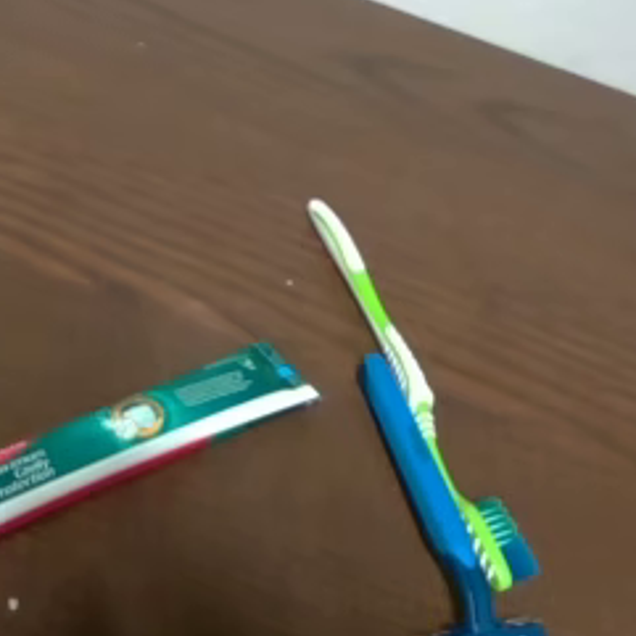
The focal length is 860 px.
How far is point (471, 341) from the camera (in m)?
0.361
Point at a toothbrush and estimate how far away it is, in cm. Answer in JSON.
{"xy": [497, 544], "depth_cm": 27.2}
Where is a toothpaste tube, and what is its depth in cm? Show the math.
Location: (40, 473)
Opposite edges: (116, 404), (143, 470)
Apparent size = √((143 − 116)² + (470 − 404)²) = 71 px
Actual size ≈ 2.1 cm
Distance = focal length × actual size / apparent size = 860 × 2.1 / 71 = 25.4 cm
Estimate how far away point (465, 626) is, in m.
0.253
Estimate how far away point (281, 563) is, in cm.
25.8
